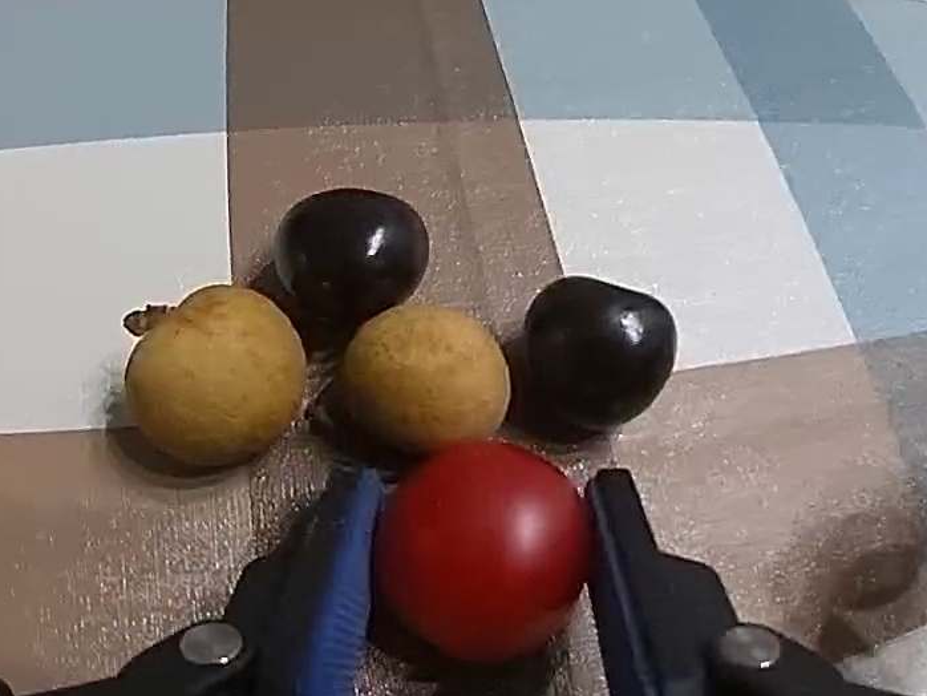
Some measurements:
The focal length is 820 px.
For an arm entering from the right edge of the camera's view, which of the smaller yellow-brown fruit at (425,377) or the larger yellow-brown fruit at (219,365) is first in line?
the smaller yellow-brown fruit
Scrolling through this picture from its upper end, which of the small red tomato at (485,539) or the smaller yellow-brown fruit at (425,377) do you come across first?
the smaller yellow-brown fruit
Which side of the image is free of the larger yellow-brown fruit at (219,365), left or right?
right
